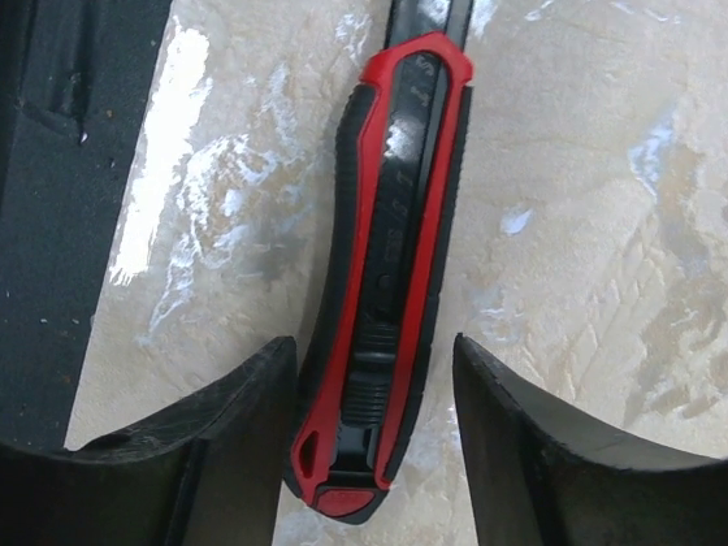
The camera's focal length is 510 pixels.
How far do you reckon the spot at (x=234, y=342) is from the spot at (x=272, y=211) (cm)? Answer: 4.2 cm
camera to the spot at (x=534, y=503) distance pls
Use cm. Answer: 7.0 cm
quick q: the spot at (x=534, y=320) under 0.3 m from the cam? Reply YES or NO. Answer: YES
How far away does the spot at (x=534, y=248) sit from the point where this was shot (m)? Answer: 0.158 m
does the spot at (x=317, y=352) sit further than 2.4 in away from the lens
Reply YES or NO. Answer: YES
